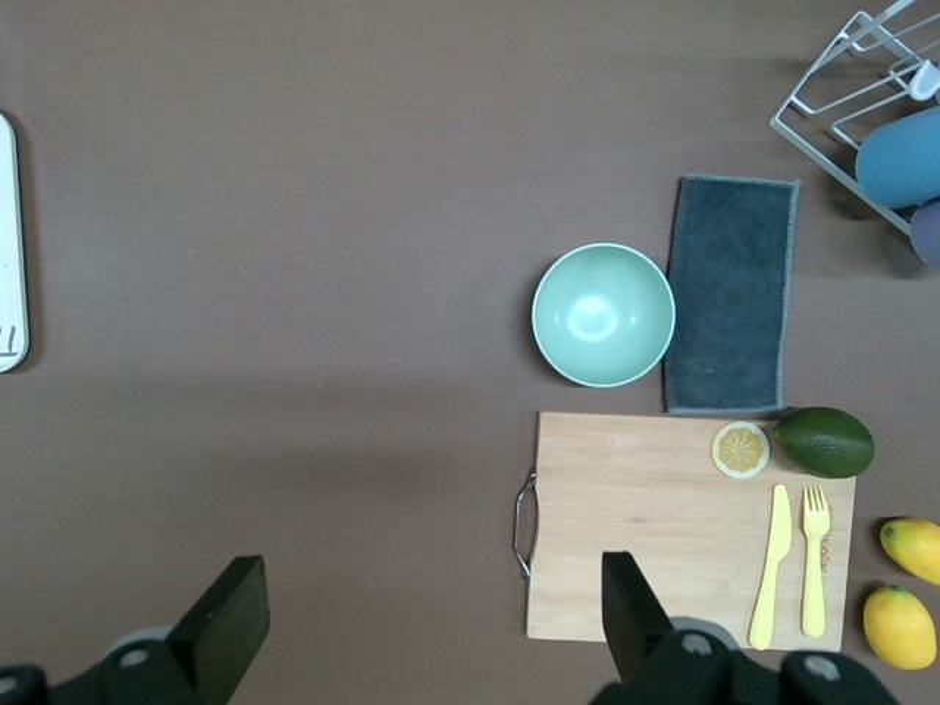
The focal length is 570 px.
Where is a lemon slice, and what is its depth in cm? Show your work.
Location: (739, 447)
Edge pixels: (711, 450), (768, 450)
Size in pixels = 768 − 711 = 57 px
Actual size ≈ 5.9 cm
Distance from the camera = focal length × actual size ÷ size in pixels = 570 × 5.9 ÷ 57 = 59.0 cm
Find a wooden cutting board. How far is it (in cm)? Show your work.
Location: (627, 483)
Edge pixels: (539, 524), (850, 538)
Size in pixels = √((850 − 539)² + (538 − 524)²) = 311 px
Actual size ≈ 32.3 cm
Distance from the camera = focal length × actual size ÷ size in pixels = 570 × 32.3 ÷ 311 = 59.2 cm
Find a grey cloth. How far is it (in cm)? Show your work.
Location: (732, 234)
Edge pixels: (721, 412), (737, 177)
Size in pixels = √((737 − 721)² + (412 − 177)²) = 236 px
Actual size ≈ 23.8 cm
Distance from the camera = focal length × actual size ÷ size in pixels = 570 × 23.8 ÷ 236 = 57.5 cm
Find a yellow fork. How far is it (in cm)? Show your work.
Location: (814, 500)
Edge pixels: (814, 636), (816, 486)
Size in pixels = √((816 − 814)² + (636 − 486)²) = 150 px
Actual size ≈ 15.5 cm
Distance from the camera = focal length × actual size ÷ size in pixels = 570 × 15.5 ÷ 150 = 58.9 cm
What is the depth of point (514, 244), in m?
0.57
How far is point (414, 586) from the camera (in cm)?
58.9
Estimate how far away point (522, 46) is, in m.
0.56
